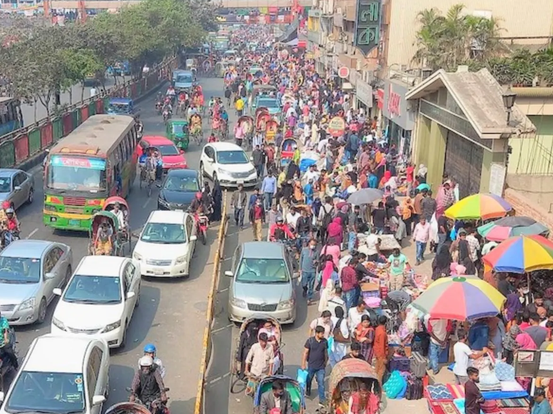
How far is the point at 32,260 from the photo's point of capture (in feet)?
55.7

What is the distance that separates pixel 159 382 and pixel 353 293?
17.4 ft

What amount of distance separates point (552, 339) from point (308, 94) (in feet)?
123

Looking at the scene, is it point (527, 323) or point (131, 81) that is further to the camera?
point (131, 81)

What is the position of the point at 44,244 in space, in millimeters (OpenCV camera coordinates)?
(-5119, 821, 17674)

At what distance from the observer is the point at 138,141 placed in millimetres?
32179

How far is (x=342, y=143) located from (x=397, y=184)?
5285 millimetres

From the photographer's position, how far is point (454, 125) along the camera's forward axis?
25519 millimetres

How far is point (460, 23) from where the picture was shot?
3112 centimetres

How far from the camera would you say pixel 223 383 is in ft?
46.3

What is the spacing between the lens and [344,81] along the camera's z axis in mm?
48562

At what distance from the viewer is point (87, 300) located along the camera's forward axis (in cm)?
1553

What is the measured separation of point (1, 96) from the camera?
37.0 metres

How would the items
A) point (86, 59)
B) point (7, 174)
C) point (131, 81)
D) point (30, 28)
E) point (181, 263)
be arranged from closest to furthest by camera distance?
point (181, 263), point (7, 174), point (30, 28), point (86, 59), point (131, 81)

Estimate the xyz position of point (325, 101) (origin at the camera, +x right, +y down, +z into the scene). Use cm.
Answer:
(270, -593, 4770)

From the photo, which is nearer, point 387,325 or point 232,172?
point 387,325

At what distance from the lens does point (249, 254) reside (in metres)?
17.4

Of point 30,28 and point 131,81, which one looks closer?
point 30,28

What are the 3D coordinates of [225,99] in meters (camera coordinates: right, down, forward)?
(-3.53, -7.33, 56.68)

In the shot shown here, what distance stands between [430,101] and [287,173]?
582cm

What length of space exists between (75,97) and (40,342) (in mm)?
54784

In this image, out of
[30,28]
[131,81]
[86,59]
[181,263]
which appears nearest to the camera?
[181,263]

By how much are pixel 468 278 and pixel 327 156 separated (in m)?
15.6
